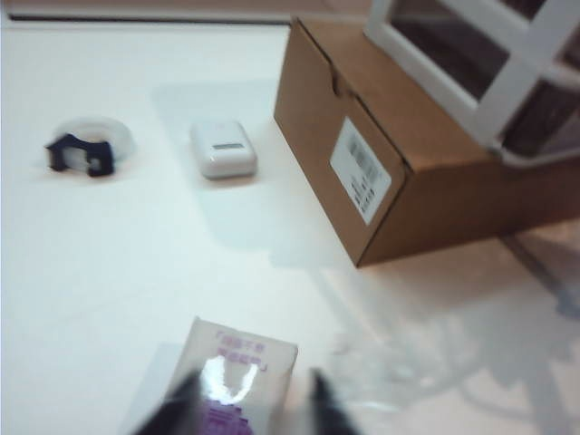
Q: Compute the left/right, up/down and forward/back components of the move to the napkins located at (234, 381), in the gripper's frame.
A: Shift 2cm left, 7cm down and 5cm forward.
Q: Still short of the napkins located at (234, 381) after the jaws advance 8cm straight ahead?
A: No
